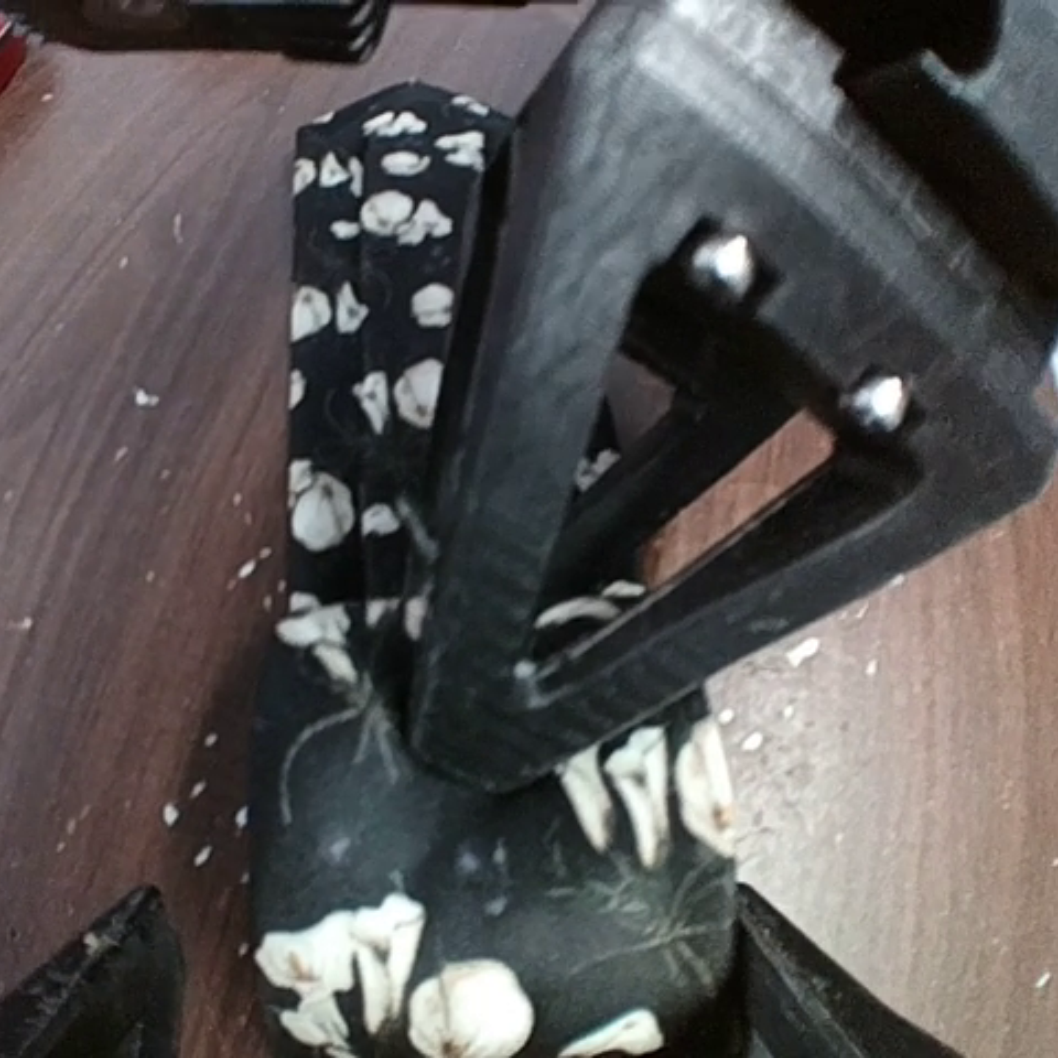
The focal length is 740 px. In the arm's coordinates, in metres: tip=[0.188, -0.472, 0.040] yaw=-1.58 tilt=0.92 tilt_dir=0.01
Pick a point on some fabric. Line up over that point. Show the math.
Fabric: pixel (441, 920)
Going straight down, the gripper lands at: (437, 928)
Offset right in the picture ≈ 0.002 m
Offset up in the picture ≈ 0.001 m
Picture right, in the arm's axes = (cos(yaw), sin(yaw)) = (cos(-1.58), sin(-1.58)) = (-0.009, -1.000)
Picture up, in the arm's axes = (-sin(yaw), cos(yaw)) = (1.000, -0.009)
Move = offset right × picture right + offset up × picture up = 0.002 × (-0.009, -1.000) + 0.001 × (1.000, -0.009) = (0.001, -0.002) m
New position = tip + move = (0.188, -0.472) + (0.001, -0.002) = (0.189, -0.474) m
Length of the move = √(0.001² + (-0.002)²) = 0.002 m
Lined up before moving (within 0.02 m)? 0.002 < 0.02, so yes
